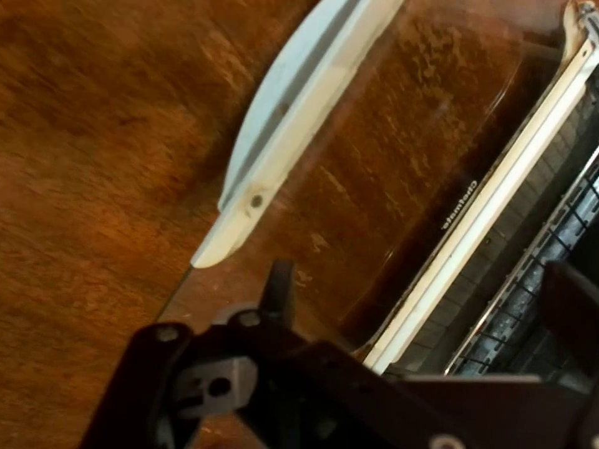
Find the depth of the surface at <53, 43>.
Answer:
Close to 18.2 centimetres.
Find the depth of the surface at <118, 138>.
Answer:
Close to 20.8 centimetres.
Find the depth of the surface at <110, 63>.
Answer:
Close to 19.4 centimetres.
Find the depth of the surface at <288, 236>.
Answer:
Close to 26.7 centimetres.
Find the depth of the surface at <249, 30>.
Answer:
Close to 21.6 centimetres.
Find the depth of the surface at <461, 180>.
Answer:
Close to 32.2 centimetres.
